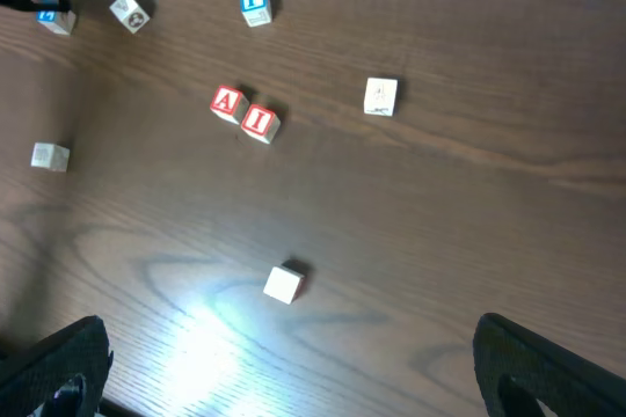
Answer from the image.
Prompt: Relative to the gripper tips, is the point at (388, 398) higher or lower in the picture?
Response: lower

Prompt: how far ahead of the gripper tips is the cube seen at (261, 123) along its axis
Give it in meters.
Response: 0.341 m

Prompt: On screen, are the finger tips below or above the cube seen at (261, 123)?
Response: below

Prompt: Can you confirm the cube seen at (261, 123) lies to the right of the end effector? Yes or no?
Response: no

